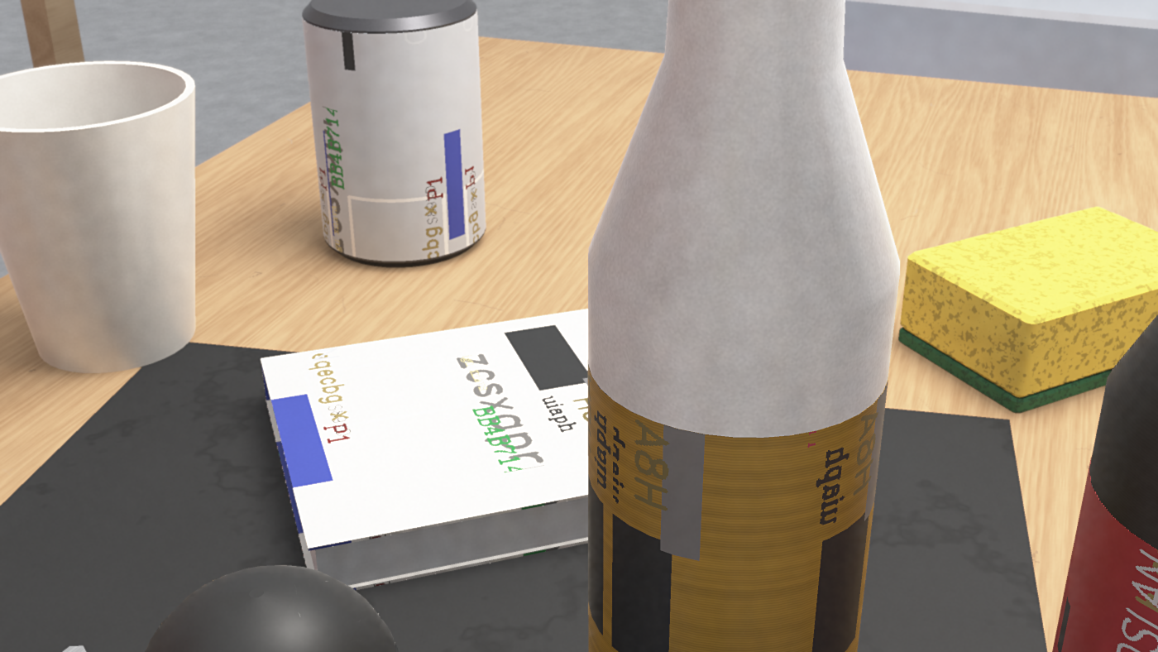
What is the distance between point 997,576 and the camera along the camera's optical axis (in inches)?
15.40

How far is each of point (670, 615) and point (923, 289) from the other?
27.1 cm

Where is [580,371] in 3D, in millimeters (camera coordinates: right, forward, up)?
(0, 466, -16)

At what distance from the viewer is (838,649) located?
0.28 m

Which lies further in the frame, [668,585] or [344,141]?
[344,141]

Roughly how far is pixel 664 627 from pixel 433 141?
33.5 cm

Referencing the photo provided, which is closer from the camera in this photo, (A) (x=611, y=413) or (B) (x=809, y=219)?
(B) (x=809, y=219)

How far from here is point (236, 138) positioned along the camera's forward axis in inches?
110.09

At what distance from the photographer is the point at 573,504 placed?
40.0 cm

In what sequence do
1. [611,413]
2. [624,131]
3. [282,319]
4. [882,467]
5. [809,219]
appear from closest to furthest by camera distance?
[809,219] < [611,413] < [882,467] < [282,319] < [624,131]

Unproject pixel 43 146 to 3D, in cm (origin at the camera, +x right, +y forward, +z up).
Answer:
(-18.0, 45.0, 6.0)

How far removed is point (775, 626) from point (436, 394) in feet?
0.69

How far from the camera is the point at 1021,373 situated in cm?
46.6

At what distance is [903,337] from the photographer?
0.52 m

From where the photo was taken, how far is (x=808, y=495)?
9.89 inches

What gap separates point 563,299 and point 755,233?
0.33 meters

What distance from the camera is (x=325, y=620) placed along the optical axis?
0.29 meters
